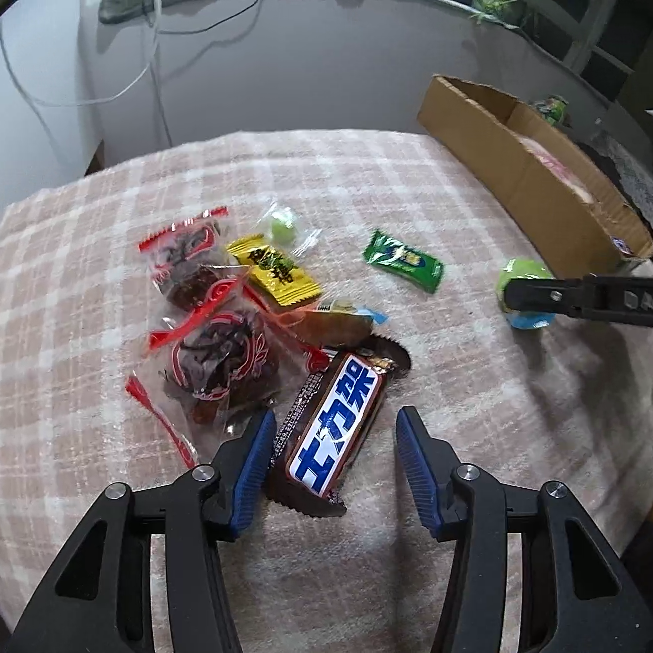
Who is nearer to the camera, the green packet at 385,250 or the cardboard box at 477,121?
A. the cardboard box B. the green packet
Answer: B
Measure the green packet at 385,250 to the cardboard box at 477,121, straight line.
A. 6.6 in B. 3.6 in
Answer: A
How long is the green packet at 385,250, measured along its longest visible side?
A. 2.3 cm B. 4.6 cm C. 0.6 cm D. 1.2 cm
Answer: B
